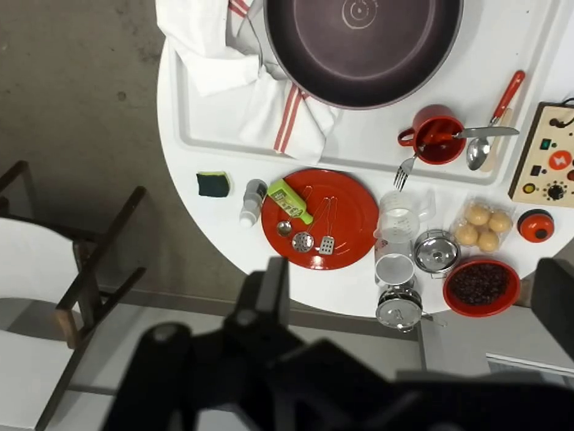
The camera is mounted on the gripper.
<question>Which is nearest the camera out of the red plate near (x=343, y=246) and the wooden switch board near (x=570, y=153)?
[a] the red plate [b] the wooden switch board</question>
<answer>b</answer>
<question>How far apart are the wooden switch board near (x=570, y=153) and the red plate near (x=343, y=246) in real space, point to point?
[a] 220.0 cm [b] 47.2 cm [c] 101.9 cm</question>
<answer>b</answer>
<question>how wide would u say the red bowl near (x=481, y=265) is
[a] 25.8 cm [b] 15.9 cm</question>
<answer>b</answer>
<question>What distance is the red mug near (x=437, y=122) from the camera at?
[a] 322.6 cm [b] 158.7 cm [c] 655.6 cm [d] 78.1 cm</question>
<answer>d</answer>
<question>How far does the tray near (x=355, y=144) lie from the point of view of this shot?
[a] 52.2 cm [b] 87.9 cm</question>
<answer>b</answer>
